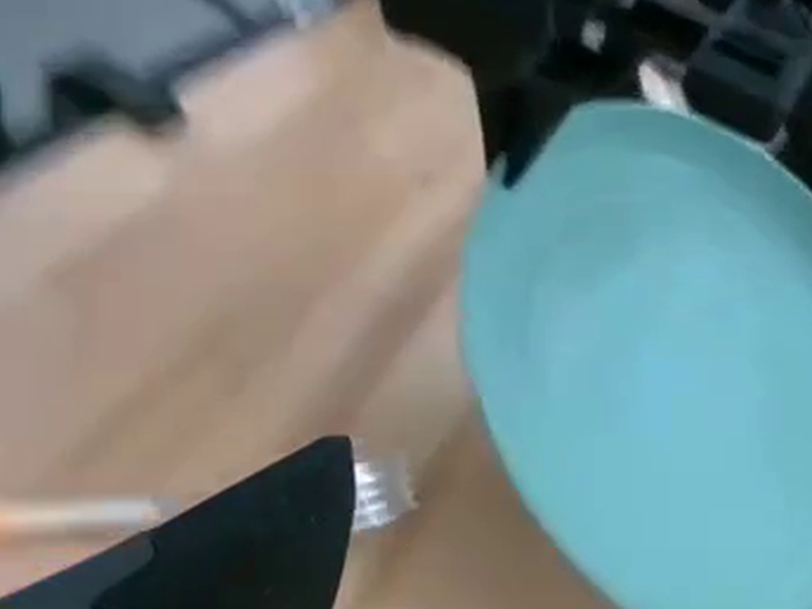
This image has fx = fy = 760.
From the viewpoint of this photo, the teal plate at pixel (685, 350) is 34.7 centimeters away.
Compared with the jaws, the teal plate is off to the right.
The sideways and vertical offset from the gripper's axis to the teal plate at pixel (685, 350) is 6.3 centimeters to the right and 7.4 centimeters down.
